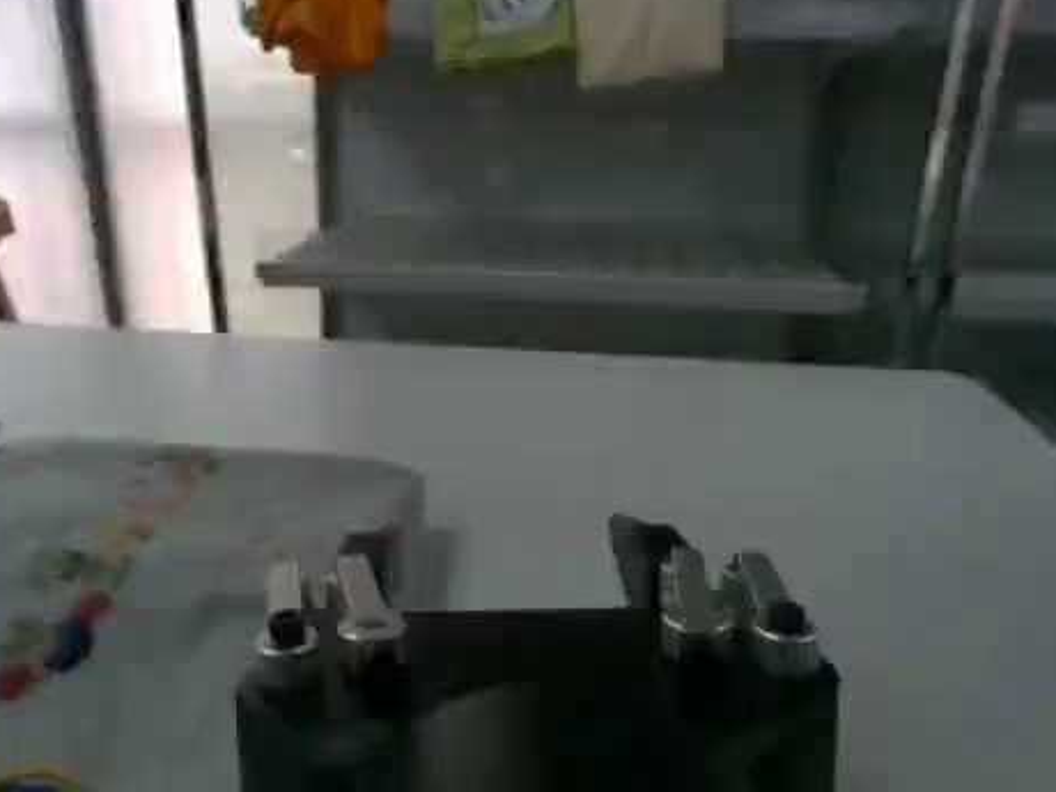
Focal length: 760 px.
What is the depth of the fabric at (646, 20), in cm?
96.9
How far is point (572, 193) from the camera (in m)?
1.442
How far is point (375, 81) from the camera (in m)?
1.432
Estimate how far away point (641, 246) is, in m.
1.253
